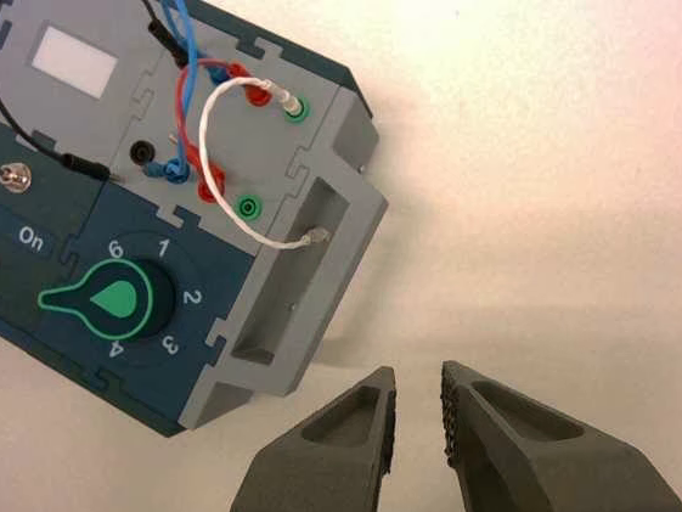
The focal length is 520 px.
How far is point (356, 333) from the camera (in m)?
0.354
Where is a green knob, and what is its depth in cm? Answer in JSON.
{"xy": [120, 298], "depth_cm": 26.0}
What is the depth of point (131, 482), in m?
0.378
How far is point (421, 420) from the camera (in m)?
0.346
